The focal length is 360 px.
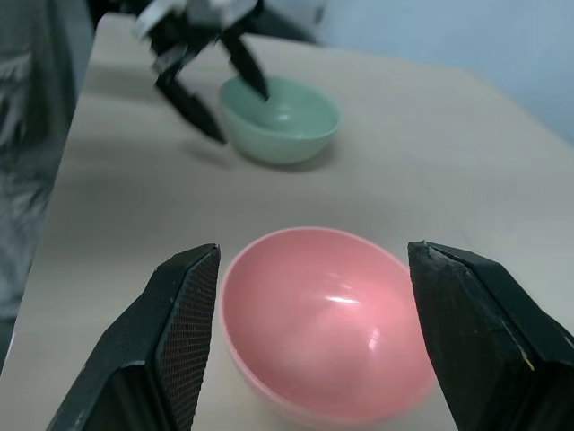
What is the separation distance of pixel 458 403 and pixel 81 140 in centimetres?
36.3

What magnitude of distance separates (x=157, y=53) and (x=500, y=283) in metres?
0.315

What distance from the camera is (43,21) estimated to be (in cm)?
84.6

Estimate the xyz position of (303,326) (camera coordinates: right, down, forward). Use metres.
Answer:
(0.015, 0.078, 0.249)

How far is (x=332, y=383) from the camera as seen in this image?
22.2 centimetres

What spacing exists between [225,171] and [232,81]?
10.7 cm

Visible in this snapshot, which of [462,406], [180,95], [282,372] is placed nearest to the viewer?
[462,406]

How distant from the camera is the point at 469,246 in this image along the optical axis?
1.164ft

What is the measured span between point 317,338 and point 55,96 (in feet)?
3.384

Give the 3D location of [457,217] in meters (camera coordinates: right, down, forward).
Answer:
(0.191, 0.003, 0.384)

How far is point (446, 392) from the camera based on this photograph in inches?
3.04

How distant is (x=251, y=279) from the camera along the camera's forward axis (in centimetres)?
22.8

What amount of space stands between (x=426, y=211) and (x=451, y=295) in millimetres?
327

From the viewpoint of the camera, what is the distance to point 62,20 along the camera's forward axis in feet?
2.841

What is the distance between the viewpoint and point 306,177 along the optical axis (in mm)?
369

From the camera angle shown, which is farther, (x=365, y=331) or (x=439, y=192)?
(x=439, y=192)

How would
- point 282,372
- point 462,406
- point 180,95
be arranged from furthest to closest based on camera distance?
point 180,95
point 282,372
point 462,406

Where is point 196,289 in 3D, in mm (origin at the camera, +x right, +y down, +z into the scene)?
(-19, 17, 80)

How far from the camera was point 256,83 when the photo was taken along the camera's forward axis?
1.238 ft

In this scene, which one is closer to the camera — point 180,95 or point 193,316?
point 193,316

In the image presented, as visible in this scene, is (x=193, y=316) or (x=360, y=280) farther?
(x=360, y=280)

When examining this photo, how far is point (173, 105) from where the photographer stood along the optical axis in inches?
12.24
